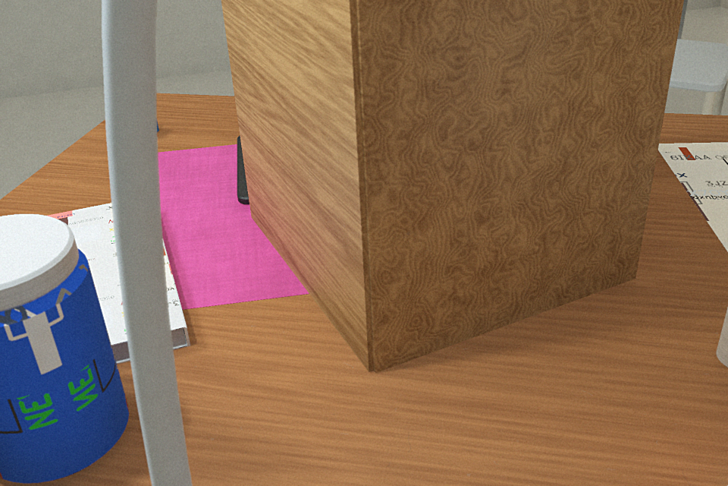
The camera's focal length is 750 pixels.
- the surface at x=88, y=48 distance from the surface at x=51, y=233: 3.680m
- the surface at x=54, y=469 depth from viewpoint: 0.415m
- distance from camera to the surface at x=88, y=282: 0.402m
